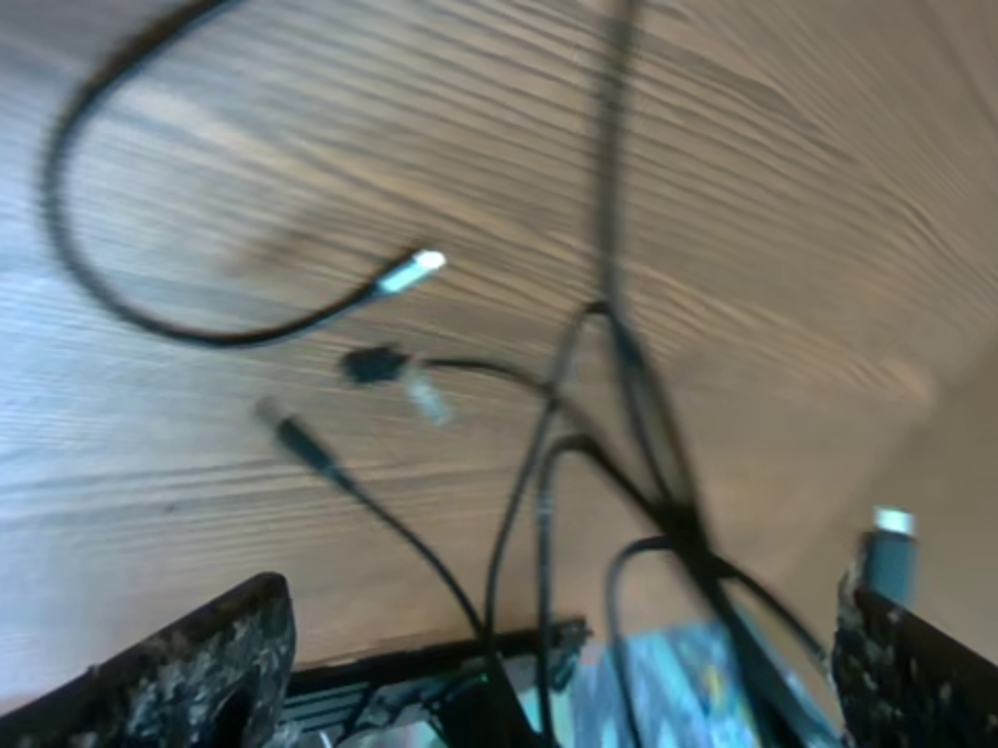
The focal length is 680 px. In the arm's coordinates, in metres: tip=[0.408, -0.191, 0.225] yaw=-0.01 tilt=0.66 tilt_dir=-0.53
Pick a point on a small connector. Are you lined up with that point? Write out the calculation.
Small connector: at (375, 364)
Spot straight below the gripper: (201, 88)
Offset right in the picture ≈ 0.033 m
Offset up in the picture ≈ -0.148 m
Picture right, in the arm's axes = (cos(yaw), sin(yaw)) = (cos(-0.01), sin(-0.01)) = (1.000, -0.010)
Picture up, in the arm's axes = (-sin(yaw), cos(yaw)) = (0.010, 1.000)
Move = offset right × picture right + offset up × picture up = 0.033 × (1.000, -0.010) + (-0.148) × (0.010, 1.000) = (0.032, -0.148) m
New position = tip + move = (0.408, -0.191) + (0.032, -0.148) = (0.440, -0.339) m
Length of the move = √(0.032² + (-0.148)²) = 0.151 m
Lined up (within 0.02 m)? 0.151 ≥ 0.02, so no
